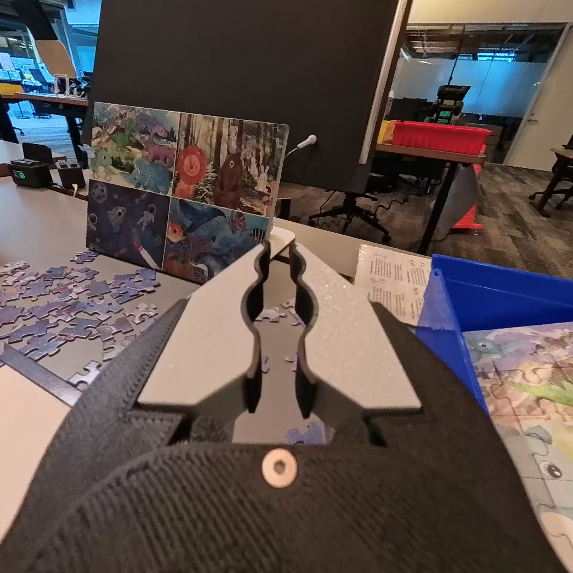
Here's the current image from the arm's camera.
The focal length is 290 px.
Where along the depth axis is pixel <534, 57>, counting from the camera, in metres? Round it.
4.82 m
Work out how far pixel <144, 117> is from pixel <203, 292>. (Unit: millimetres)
403 mm
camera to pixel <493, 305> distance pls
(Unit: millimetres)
323 mm
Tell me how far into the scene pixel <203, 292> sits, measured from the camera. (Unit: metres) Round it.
0.10 m
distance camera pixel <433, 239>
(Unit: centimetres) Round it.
229 cm
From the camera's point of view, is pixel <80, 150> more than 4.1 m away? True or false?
False
